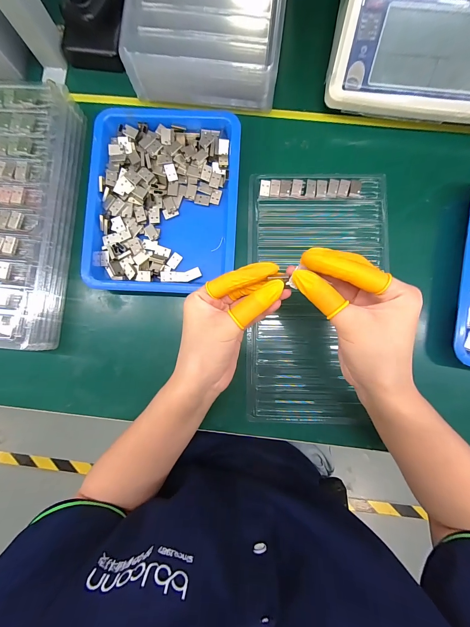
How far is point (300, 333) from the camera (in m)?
0.311
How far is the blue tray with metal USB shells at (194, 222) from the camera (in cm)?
32.3
